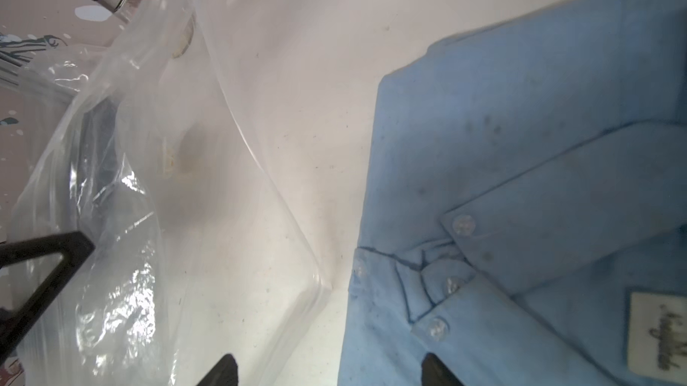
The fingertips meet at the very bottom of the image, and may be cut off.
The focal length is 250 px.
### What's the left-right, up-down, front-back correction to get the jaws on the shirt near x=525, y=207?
Right 10.5 cm, up 3.4 cm, forward 6.2 cm

